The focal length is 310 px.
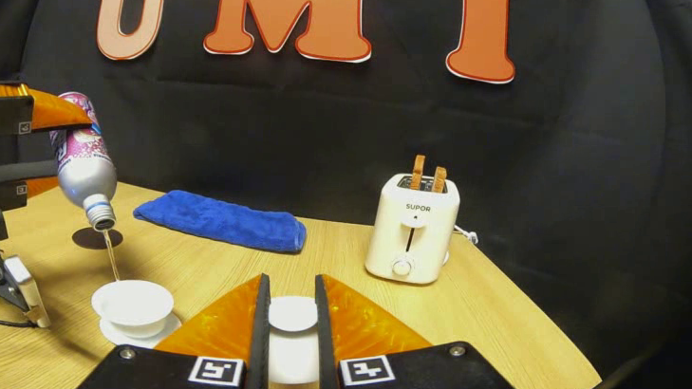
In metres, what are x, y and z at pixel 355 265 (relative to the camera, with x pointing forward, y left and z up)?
(0.494, -0.019, -0.134)

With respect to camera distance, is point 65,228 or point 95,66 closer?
point 65,228

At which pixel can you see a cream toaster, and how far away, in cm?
(411, 229), 40.5 cm

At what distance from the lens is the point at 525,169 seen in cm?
54.3

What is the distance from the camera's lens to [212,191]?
25.38 inches

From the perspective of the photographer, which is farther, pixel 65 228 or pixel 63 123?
pixel 65 228

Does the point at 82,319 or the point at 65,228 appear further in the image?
the point at 65,228

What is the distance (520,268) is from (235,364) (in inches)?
29.26

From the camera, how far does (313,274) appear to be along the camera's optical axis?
45.0cm

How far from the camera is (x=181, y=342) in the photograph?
8.5 centimetres

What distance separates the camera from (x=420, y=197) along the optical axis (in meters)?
0.391

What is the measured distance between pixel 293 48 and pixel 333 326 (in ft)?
1.792

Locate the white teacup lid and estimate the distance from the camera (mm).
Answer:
(292, 314), 120 mm

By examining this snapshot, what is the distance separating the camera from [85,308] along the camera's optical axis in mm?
231

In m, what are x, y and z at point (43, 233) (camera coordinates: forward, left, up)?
(0.325, 0.509, -0.115)

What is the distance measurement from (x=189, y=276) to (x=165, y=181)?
38.7 centimetres

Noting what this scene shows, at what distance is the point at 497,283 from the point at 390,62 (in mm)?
468

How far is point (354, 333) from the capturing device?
0.342 feet

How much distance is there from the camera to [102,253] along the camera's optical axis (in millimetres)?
351
